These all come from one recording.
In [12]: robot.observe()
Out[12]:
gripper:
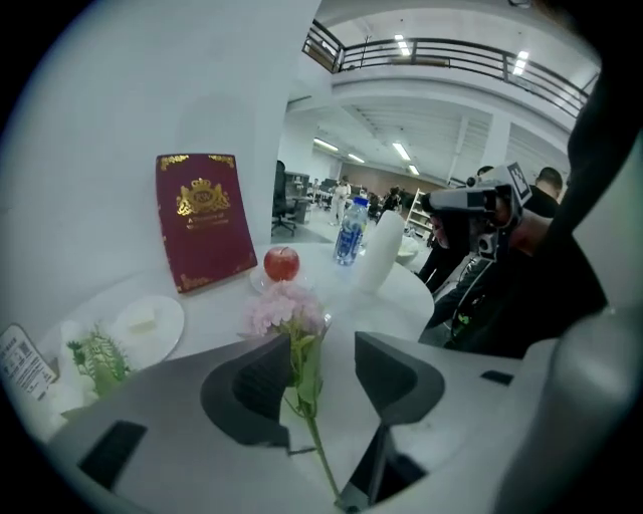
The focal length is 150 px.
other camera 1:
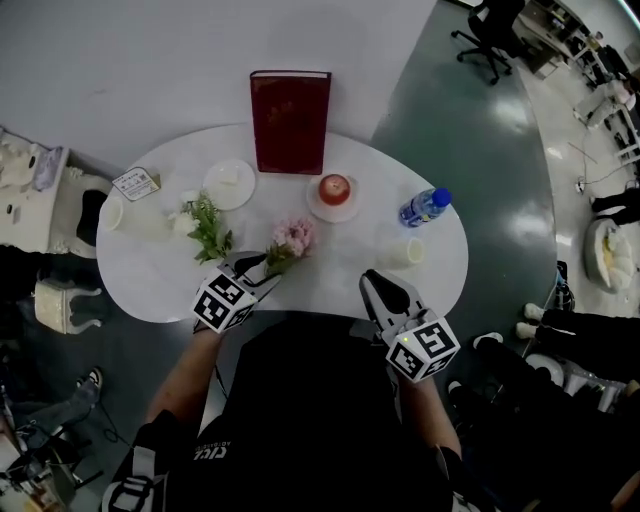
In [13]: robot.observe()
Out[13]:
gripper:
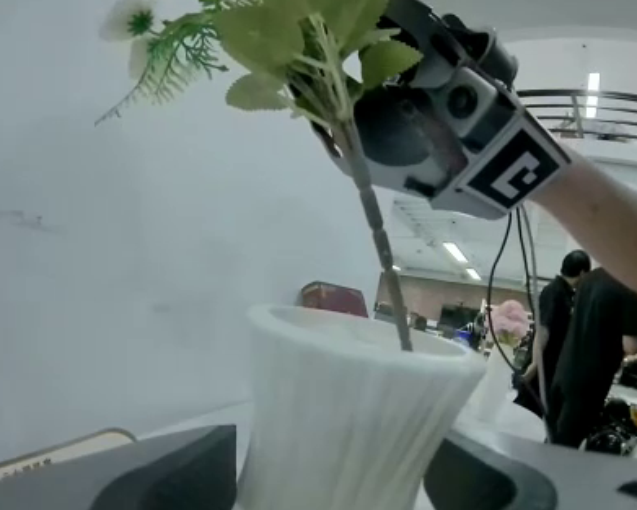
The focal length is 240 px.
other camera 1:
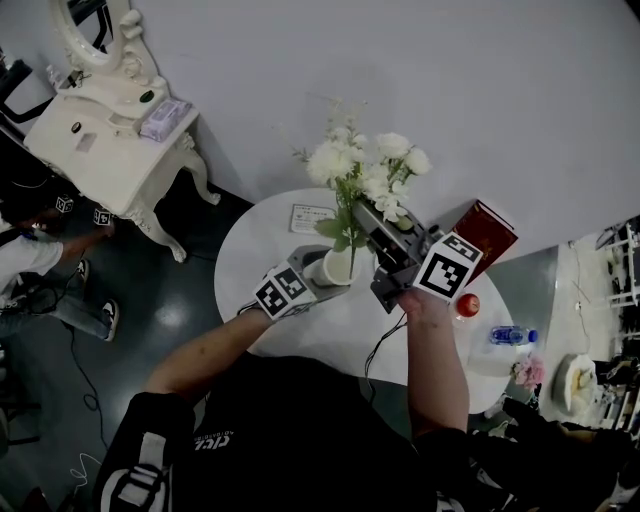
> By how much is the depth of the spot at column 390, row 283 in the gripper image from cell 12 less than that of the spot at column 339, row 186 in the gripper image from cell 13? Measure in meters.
0.180 meters
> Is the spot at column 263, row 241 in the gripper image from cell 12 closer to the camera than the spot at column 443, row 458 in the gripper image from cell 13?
nope
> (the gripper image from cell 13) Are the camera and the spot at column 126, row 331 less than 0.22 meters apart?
nope
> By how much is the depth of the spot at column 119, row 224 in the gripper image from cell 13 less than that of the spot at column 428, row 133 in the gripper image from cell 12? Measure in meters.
1.921 meters
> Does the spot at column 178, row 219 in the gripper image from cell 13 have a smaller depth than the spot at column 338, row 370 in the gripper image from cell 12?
nope
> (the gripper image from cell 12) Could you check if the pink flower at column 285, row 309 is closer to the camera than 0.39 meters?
yep
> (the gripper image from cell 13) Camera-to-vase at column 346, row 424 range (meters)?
0.045 meters
